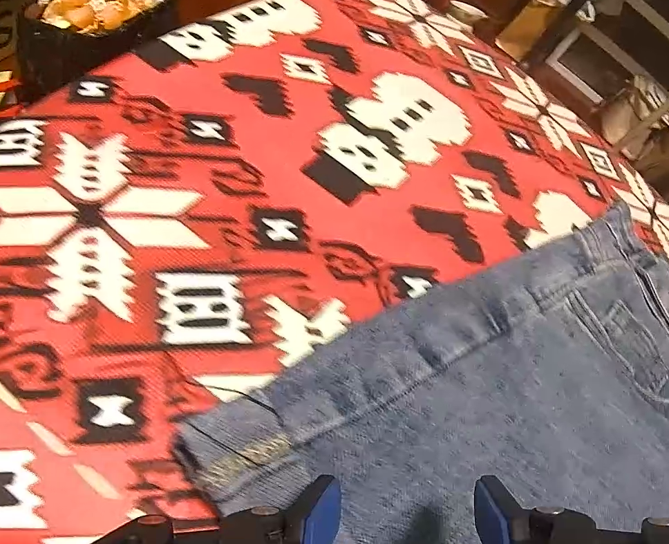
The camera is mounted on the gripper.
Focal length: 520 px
Operator: How far are pixel x=378, y=387 and pixel x=654, y=323 from each other?
A: 20.2 centimeters B: 30.1 centimeters
Robot: A: 20.2 centimeters
Operator: please estimate depth for pixel x=415, y=135
A: 30.1 centimeters B: 15.2 centimeters
Robot: A: 30.1 centimeters
Operator: So how far away from us is pixel x=455, y=492 in this picture?
A: 37.1 centimeters B: 8.4 centimeters C: 17.6 centimeters
Robot: C: 17.6 centimeters
Operator: Find the depth of pixel x=301, y=191.
A: 11.6 centimeters B: 5.6 centimeters C: 50.7 centimeters D: 24.3 centimeters
Robot: D: 24.3 centimeters
Operator: From this vantage point, how far off is pixel x=129, y=358?
A: 9.1 centimeters B: 17.3 centimeters
Robot: B: 17.3 centimeters
Operator: Say whether pixel x=70, y=183 sits closer to the lens than pixel x=654, y=323 does.
A: No B: Yes
Robot: B: Yes
